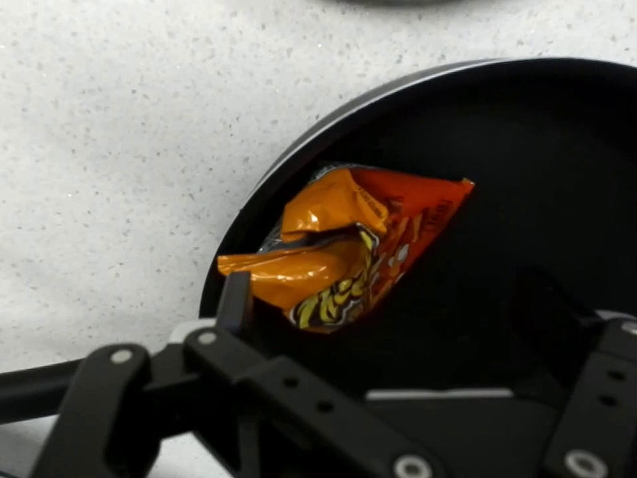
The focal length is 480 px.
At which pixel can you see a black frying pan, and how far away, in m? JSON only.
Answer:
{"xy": [580, 165], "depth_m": 0.261}

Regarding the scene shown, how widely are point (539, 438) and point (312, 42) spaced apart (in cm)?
19.2

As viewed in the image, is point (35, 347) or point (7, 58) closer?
point (7, 58)

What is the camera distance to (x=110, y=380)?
0.096m

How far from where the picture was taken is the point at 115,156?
244 millimetres

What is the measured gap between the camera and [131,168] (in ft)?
0.815

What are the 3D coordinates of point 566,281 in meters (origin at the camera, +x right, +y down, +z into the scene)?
(0.149, 0.026, 0.300)

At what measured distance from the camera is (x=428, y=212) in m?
0.228

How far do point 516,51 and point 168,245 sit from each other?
0.676 ft

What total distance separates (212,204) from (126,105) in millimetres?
66

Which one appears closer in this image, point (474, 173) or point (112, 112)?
point (112, 112)

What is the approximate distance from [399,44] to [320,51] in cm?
3.7

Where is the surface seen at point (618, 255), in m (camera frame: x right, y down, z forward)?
(0.173, 0.010, 0.290)

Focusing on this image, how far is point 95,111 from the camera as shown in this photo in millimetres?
232

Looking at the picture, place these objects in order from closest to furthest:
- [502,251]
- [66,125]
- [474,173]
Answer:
[66,125] < [474,173] < [502,251]

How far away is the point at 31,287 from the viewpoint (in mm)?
280

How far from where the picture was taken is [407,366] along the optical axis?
1.078 ft

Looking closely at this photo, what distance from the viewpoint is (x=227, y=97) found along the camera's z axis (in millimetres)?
234
